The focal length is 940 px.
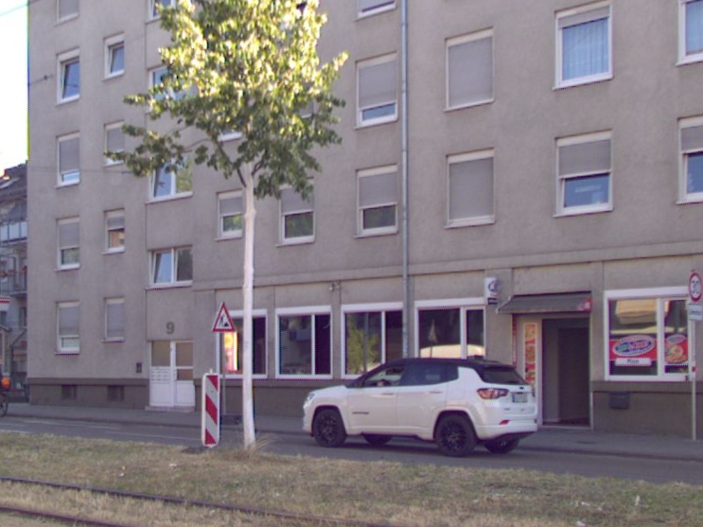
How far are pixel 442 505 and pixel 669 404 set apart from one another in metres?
12.0

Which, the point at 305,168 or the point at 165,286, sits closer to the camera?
the point at 305,168

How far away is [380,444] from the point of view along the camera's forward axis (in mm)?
16666

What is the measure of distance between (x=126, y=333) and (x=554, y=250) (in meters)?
13.5

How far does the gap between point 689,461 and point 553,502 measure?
8159 millimetres

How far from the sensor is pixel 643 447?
18.0 metres

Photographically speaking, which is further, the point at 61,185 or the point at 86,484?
the point at 61,185

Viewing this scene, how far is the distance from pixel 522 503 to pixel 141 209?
21247mm

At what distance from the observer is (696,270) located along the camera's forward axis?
19716 mm

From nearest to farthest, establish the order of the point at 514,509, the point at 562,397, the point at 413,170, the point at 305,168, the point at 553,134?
the point at 514,509
the point at 305,168
the point at 562,397
the point at 553,134
the point at 413,170

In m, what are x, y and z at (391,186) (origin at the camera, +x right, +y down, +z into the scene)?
(0.91, -1.79, 23.72)

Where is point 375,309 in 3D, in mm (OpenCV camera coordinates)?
(539, 1125, 23719)

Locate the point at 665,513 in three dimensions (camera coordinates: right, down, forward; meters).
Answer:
(2.72, 2.14, 8.55)

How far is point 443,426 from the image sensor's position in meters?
15.9

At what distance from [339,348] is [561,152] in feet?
23.1

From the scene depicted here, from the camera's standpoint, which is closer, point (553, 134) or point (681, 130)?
point (681, 130)

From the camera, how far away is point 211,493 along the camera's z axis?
33.0 ft

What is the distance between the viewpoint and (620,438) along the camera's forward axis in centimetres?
1962

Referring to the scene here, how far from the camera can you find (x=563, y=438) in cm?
1551

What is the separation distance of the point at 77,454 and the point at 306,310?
37.7ft

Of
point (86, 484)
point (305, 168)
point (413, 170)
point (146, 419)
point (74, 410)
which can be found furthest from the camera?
point (74, 410)

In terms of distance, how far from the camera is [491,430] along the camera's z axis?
50.5ft

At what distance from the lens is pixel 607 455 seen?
56.1ft
